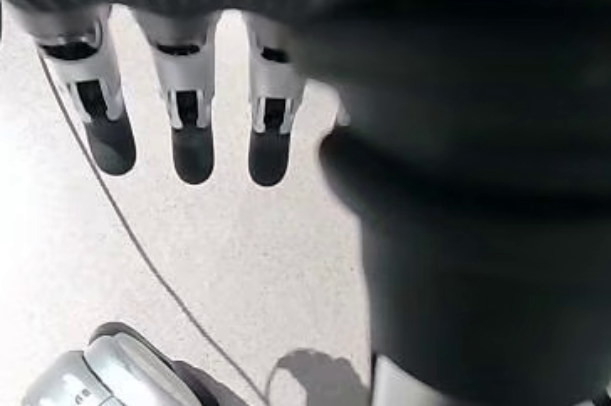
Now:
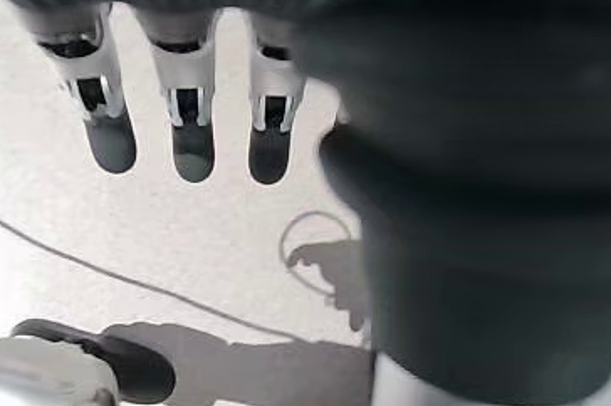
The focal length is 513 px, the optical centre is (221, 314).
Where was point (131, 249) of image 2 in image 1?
[227, 294]
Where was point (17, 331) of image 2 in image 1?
[103, 328]
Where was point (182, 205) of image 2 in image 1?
[285, 273]
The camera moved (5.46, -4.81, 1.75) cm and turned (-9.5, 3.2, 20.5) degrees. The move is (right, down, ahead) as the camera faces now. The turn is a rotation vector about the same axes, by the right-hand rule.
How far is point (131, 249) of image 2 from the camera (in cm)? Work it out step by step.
Same point in image 1: (227, 294)
Lens distortion: small
Corrected for the turn = (227, 294) rotated by (9.5, -3.2, -20.5) degrees = (176, 213)
Parallax in x = 176 - 131 = 45 px
Pixels from centre = 176 - 221 = -45 px
Depth = (focal length * move right - pixels from centre * move ahead) / parallax = (513 * 5.46 - (-45) * 1.75) / 45 = (2800.98 - (-78.75)) / 45 = 2879.73 / 45 = 64.0 cm
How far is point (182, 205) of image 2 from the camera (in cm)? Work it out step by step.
Same point in image 1: (285, 273)
Lens distortion: small
Corrected for the turn = (285, 273) rotated by (9.5, -3.2, -20.5) degrees = (224, 172)
Parallax in x = 224 - 182 = 42 px
Pixels from centre = 224 - 221 = 3 px
Depth = (focal length * move right - pixels from centre * move ahead) / parallax = (513 * 5.46 - 3 * 1.75) / 42 = (2800.98 - 5.25) / 42 = 2795.73 / 42 = 66.6 cm
